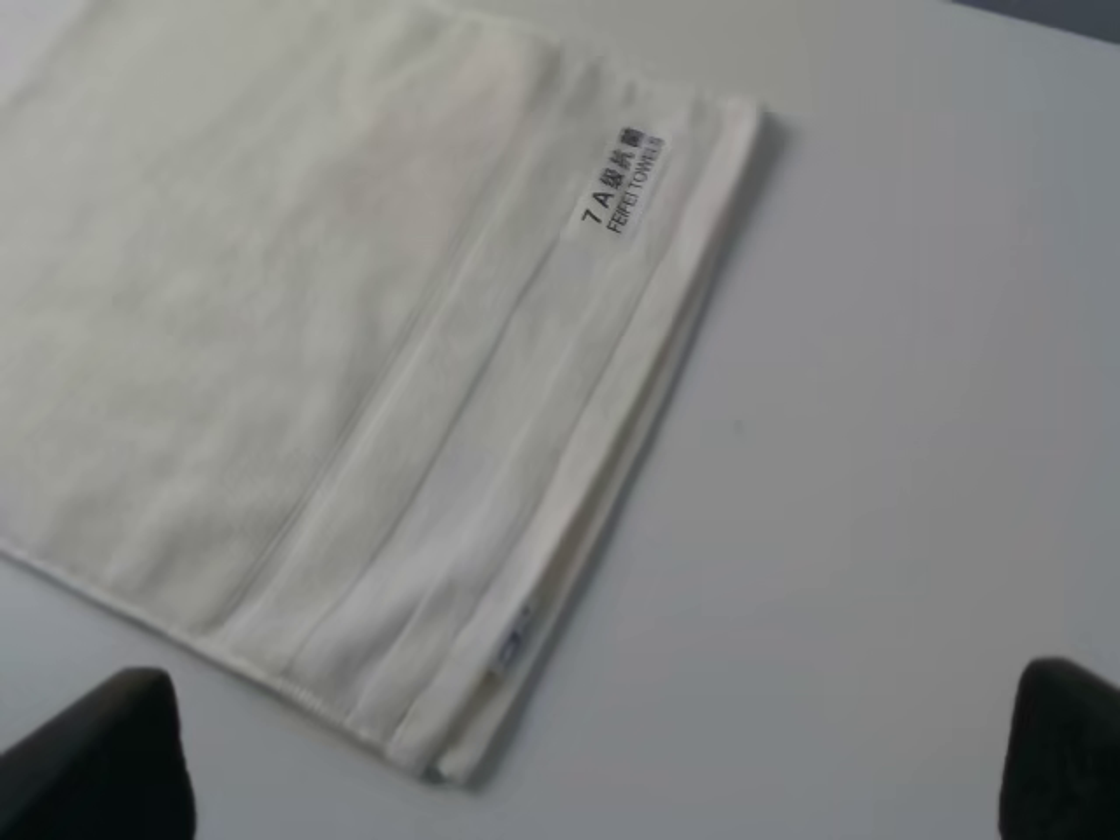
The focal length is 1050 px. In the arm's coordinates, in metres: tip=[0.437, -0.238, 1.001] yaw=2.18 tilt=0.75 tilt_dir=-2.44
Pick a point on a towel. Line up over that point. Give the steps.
Towel: pixel (265, 265)
Going straight down, the gripper lands at: (639, 781)
Gap right in the picture ≈ -0.164 m
Gap up in the picture ≈ 0.225 m
Picture right, in the arm's axes = (cos(yaw), sin(yaw)) = (cos(2.18), sin(2.18)) = (-0.572, 0.820)
Picture up, in the arm's axes = (-sin(yaw), cos(yaw)) = (-0.820, -0.572)
Move = gap right · picture right + gap up · picture up = -0.164 · (-0.572, 0.820) + 0.225 · (-0.820, -0.572) = (-0.091, -0.263) m
Goal = tip + move = (0.437, -0.238) + (-0.091, -0.263) = (0.346, -0.501) m
Distance to move = √((-0.091)² + (-0.263)²) = 0.278 m
Lined up already (within 0.02 m)? 0.278 ≥ 0.02, so no
